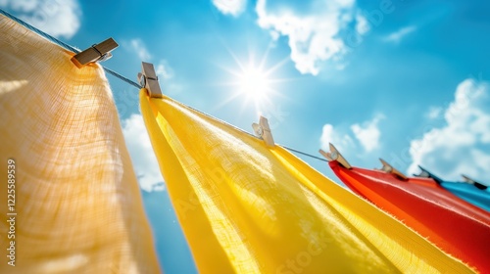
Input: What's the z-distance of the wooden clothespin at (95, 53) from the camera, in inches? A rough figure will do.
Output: About 18 inches
